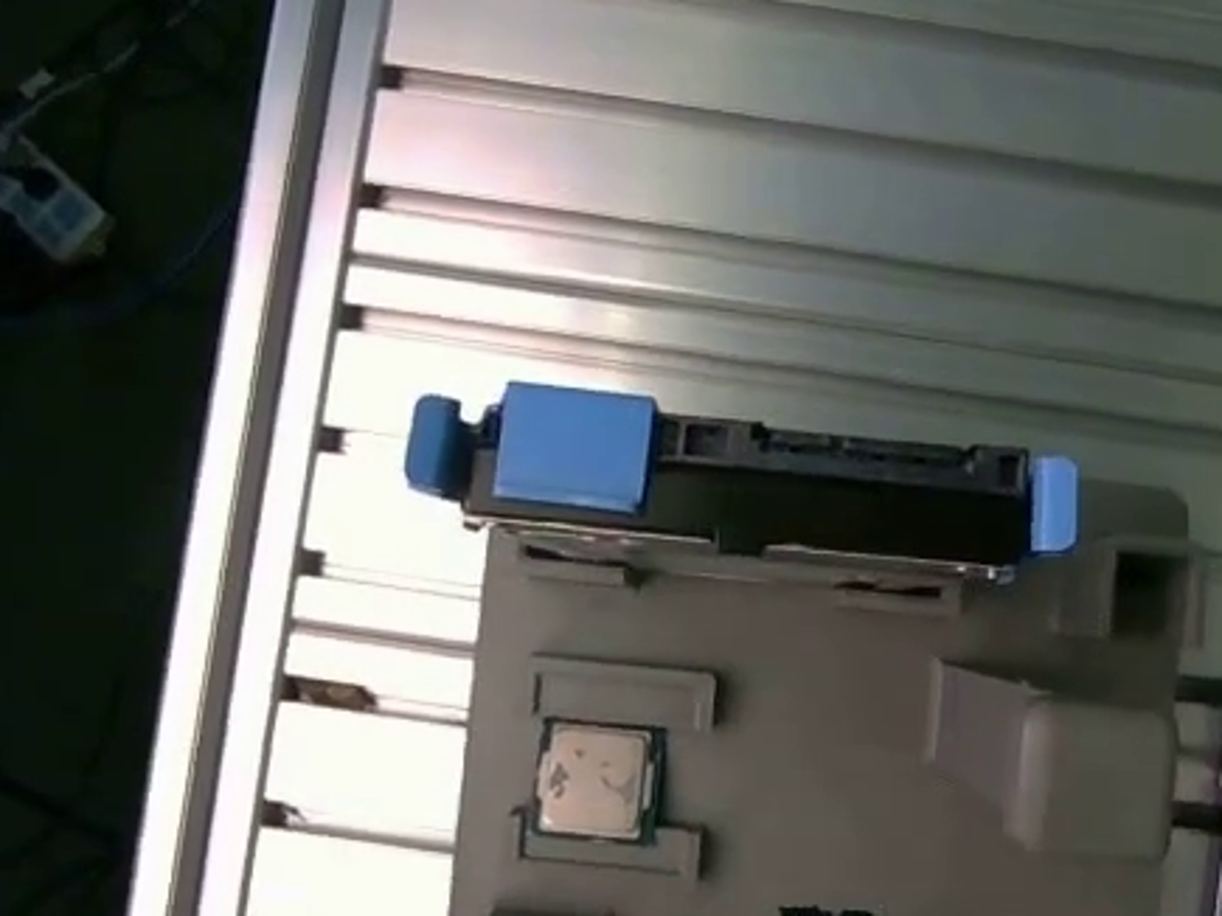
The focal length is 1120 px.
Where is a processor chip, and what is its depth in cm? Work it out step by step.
Pixel: (596, 774)
Endpoints: (537, 776), (652, 787)
Size in pixels = sqrt((652 - 537)^2 + (787 - 776)^2) = 116 px
Real size: about 3.4 cm
Distance = focal length * real size / size in pixels = 1120 * 3.4 / 116 = 32.8 cm
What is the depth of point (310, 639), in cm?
34.7
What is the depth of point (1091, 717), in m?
0.207
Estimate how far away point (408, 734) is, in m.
0.347
